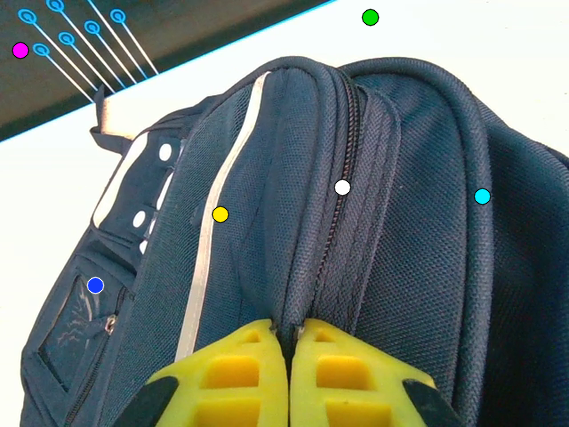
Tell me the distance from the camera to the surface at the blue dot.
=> Its depth is about 0.329 metres.
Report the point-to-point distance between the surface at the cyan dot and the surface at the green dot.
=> Close to 0.466 metres.
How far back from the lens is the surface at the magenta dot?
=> Its depth is about 0.441 metres.
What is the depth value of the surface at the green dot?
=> Roughly 0.468 metres from the viewpoint.
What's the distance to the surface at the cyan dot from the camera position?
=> 0.089 metres or so.
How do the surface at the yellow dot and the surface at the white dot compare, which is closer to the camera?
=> It's the surface at the white dot.
